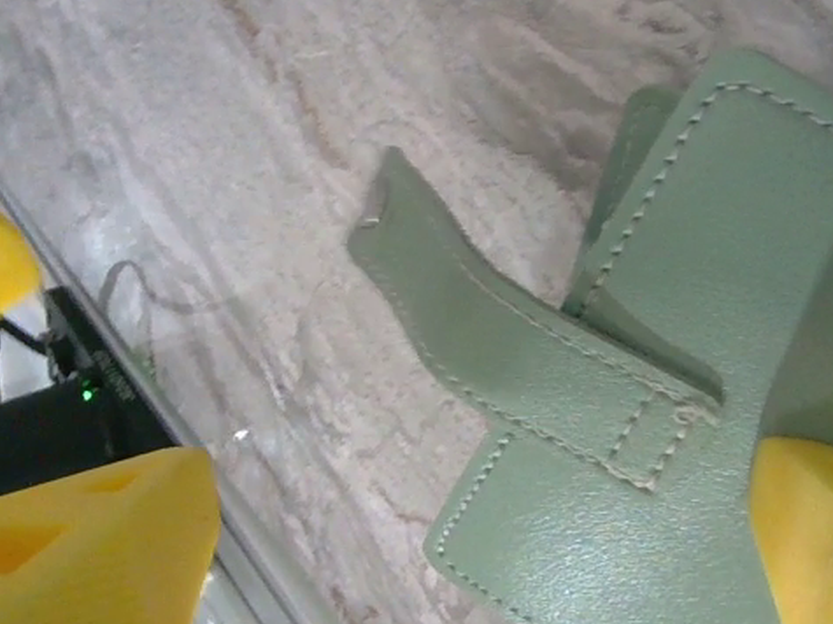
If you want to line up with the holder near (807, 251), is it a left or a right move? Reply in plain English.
Aligning the TCP with the holder near (807, 251) requires a shift to the right.
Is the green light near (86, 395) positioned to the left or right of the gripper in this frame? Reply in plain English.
Horizontally, the green light near (86, 395) is offset from the gripper to the left.
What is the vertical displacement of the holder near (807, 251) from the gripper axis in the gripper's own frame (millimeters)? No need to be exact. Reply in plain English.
Aligning the fingers with the holder near (807, 251), as seen in the wrist camera, takes a vertical move of 33 mm up.
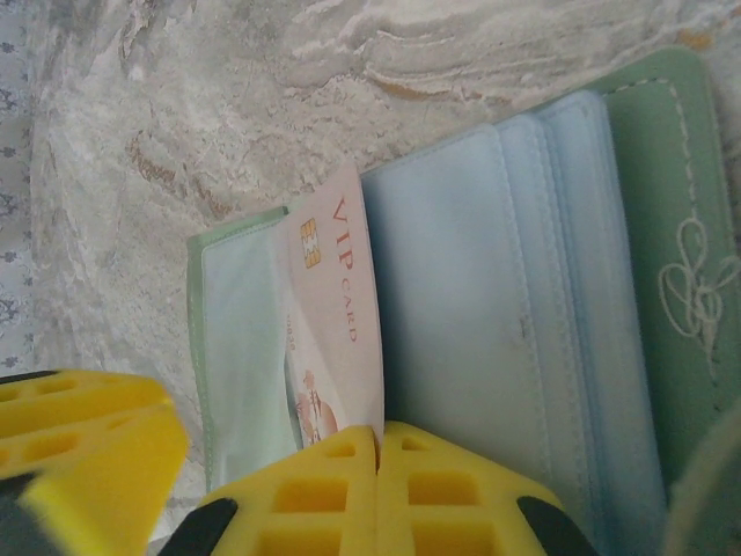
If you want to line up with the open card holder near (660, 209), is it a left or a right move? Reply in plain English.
Aligning the TCP with the open card holder near (660, 209) requires a shift to the right.
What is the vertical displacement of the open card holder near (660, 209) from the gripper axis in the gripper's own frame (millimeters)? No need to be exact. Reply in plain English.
Aligning the fingers with the open card holder near (660, 209), as seen in the wrist camera, takes a vertical move of 53 mm up.
